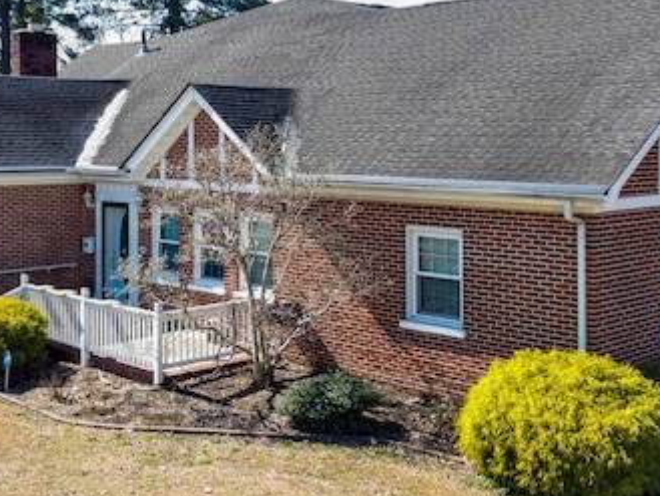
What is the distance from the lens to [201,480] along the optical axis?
10.4m

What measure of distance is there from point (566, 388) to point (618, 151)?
130 inches

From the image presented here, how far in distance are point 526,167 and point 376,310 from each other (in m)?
3.29

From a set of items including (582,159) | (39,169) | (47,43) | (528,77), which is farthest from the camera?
(47,43)

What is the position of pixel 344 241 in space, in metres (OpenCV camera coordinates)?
(0.21, -0.09, 14.83)

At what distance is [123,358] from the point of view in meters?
14.7

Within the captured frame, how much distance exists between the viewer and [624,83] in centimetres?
1336

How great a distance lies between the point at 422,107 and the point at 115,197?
22.4 feet

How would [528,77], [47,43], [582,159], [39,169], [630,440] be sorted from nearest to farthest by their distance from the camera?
[630,440] → [582,159] → [528,77] → [39,169] → [47,43]

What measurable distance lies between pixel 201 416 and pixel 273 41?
37.2ft

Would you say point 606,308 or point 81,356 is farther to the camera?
point 81,356

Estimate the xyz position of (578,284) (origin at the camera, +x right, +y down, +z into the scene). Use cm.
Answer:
(308, 45, 1219)

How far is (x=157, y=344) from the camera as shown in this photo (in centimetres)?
1405

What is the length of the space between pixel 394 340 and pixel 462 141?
302 cm

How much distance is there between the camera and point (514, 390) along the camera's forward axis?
10.6m

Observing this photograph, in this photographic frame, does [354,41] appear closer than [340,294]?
No

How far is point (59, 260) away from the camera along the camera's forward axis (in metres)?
19.6

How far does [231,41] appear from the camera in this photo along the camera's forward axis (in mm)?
23299

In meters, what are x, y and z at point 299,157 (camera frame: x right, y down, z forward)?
(-0.48, -1.44, 15.49)

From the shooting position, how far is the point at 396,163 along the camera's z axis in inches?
559

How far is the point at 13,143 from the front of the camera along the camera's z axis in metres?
19.6

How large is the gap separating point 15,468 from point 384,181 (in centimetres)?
632

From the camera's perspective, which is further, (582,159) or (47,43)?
(47,43)
